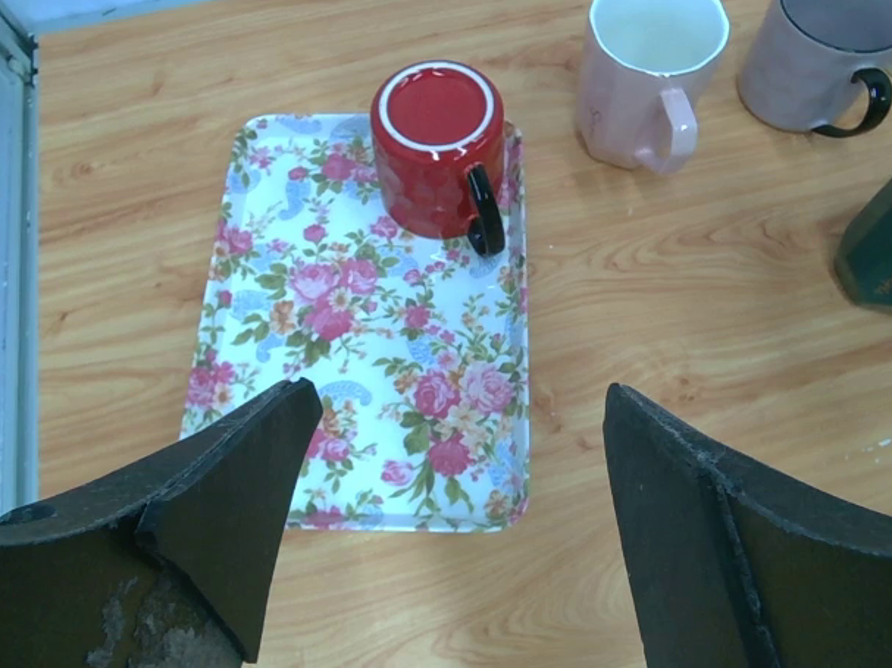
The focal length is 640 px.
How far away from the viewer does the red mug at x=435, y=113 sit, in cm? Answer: 38.3 cm
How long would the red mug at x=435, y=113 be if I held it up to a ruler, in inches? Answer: 4.4 in
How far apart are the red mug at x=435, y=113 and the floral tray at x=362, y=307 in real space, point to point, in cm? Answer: 13.5 cm
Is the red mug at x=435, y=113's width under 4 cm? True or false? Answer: False
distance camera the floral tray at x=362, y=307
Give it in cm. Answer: 42.9 cm
